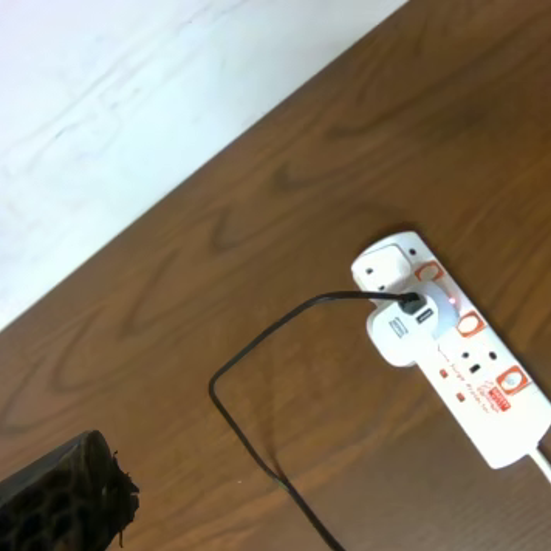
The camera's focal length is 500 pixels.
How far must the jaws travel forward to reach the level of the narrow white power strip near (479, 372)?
That'd be 26.1 cm.

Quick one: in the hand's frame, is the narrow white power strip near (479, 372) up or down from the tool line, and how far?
Move the gripper 16.4 cm down.

